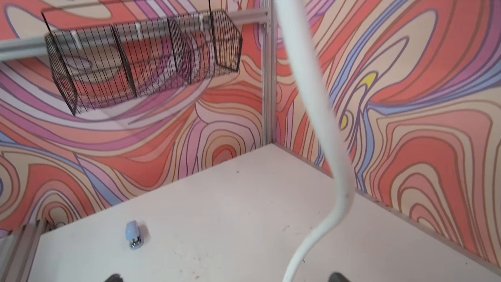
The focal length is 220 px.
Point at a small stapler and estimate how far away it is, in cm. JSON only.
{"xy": [134, 238], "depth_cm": 45.1}
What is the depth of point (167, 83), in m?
0.590
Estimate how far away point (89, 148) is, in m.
0.566
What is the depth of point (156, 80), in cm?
57.4
